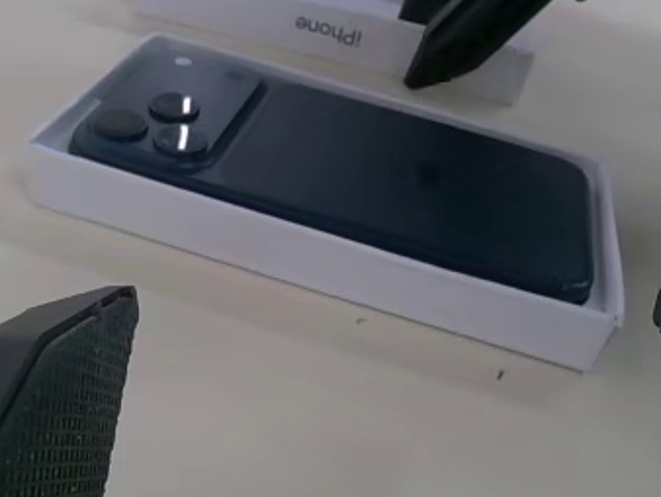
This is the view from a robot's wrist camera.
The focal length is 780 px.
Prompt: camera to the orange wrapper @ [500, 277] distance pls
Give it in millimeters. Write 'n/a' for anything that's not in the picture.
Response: n/a

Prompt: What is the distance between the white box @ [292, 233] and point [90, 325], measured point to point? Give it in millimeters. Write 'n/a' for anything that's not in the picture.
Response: approx. 123 mm

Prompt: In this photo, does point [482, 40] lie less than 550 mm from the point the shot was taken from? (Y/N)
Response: Y

